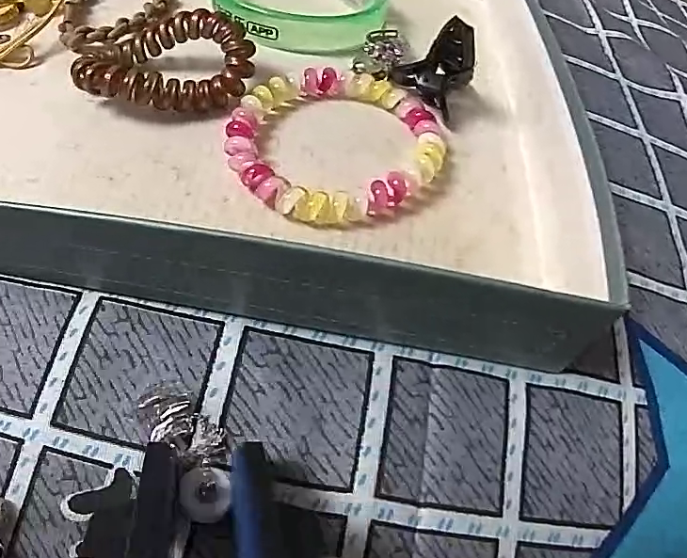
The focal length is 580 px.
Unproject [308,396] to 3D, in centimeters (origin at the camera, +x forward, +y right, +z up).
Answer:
(13.9, -0.8, -2.8)

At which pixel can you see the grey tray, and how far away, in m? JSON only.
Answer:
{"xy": [121, 269], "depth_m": 0.132}

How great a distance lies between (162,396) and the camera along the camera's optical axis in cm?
13.1

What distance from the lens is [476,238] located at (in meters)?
0.175

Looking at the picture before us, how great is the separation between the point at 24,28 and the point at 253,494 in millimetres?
210

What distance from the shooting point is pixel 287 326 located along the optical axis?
0.148m

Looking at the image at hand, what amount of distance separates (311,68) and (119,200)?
80mm

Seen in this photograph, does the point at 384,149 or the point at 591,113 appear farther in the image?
the point at 591,113

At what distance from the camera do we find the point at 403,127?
196 mm

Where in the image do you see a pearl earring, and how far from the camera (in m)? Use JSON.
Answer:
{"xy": [201, 497], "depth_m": 0.117}

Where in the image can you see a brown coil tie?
[164, 67]

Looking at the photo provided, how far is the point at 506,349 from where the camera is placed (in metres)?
0.147

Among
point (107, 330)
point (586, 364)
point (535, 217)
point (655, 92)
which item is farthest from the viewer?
point (655, 92)

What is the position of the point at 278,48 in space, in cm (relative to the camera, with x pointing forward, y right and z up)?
(20.6, -2.1, 8.7)

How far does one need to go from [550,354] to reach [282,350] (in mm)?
71

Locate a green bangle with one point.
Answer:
(295, 1)

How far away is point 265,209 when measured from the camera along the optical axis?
0.540 feet

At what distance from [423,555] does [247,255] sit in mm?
79

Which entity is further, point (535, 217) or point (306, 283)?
point (535, 217)

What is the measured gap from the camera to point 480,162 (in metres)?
0.194

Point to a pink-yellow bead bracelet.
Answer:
(338, 147)

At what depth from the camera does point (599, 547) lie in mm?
131
